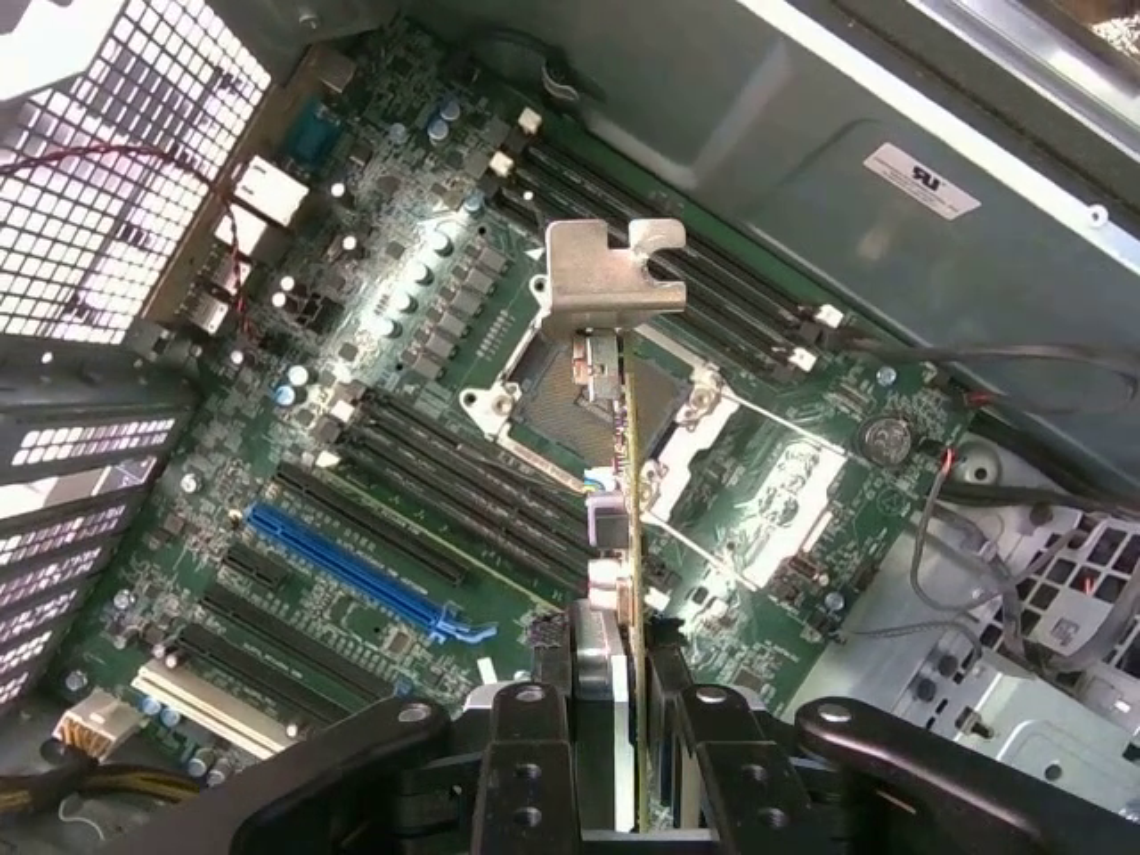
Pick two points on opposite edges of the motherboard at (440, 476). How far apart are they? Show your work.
Physical size ≈ 30.2 cm
Edges: (182, 317), (792, 693)
Apparent size = √((792 - 182)² + (693 - 317)²) = 717 px
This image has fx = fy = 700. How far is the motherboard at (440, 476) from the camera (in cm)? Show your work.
Distance = focal length · physical size / apparent size = 700 · 30.2 / 717 = 29.5 cm
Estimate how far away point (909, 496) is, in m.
0.30
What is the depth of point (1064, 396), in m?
0.25
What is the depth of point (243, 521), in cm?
29.7
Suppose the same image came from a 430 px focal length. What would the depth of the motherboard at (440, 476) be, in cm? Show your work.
Distance = focal length · physical size / apparent size = 430 · 30.2 / 717 = 18.1 cm
